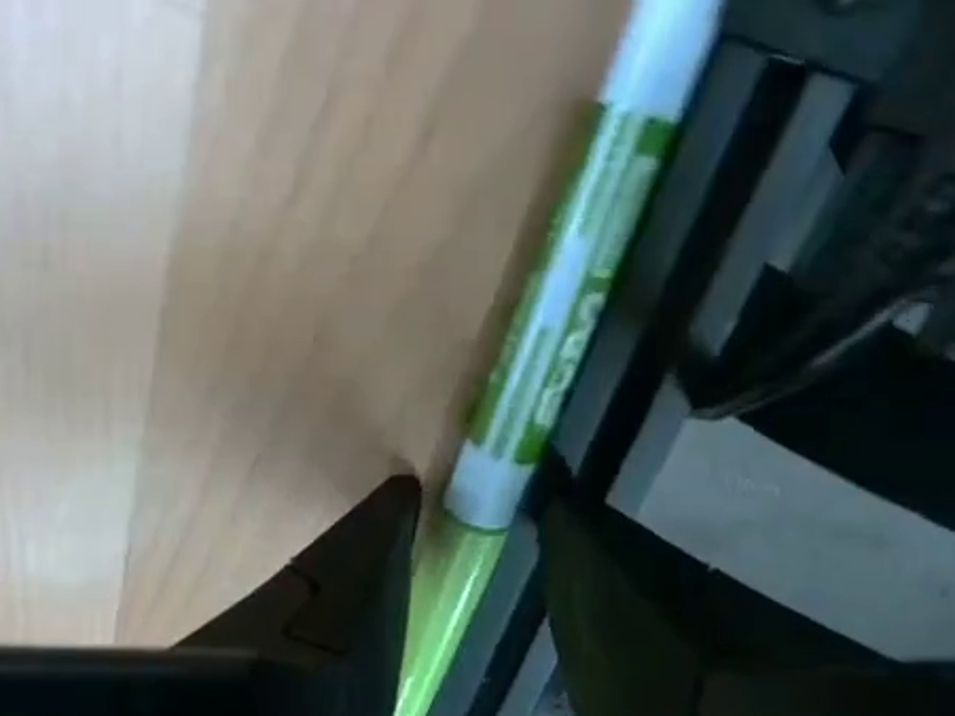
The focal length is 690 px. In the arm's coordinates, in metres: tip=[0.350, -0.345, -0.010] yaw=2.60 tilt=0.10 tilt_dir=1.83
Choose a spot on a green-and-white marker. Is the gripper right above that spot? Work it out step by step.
Green-and-white marker: pixel (632, 128)
Spot straight below the gripper: (450, 507)
Error right in the image: about 0.017 m
Error up in the image: about 0.057 m
Image right, in the arm's axes = (cos(yaw), sin(yaw)) = (cos(2.60), sin(2.60)) = (-0.857, 0.516)
Image up, in the arm's axes = (-sin(yaw), cos(yaw)) = (-0.516, -0.857)
Move = error right * image right + error up * image up = 0.017 * (-0.857, 0.516) + 0.057 * (-0.516, -0.857) = (-0.044, -0.040) m
Target = tip + move = (0.350, -0.345) + (-0.044, -0.040) = (0.306, -0.385) m
Distance to move = sqrt((-0.044)^2 + (-0.040)^2) = 0.059 m
Lined up (within 0.02 m)? 0.059 >= 0.02, so no
